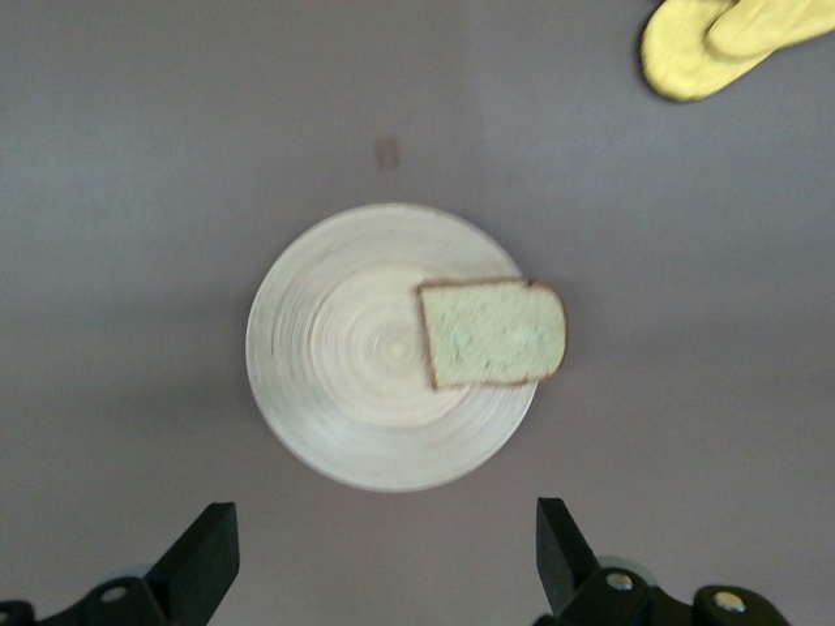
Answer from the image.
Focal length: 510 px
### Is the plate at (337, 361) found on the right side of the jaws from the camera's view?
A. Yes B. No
B

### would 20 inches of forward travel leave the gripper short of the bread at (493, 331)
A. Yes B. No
B

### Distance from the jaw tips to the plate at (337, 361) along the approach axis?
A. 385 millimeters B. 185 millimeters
A

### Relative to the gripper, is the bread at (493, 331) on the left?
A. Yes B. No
B

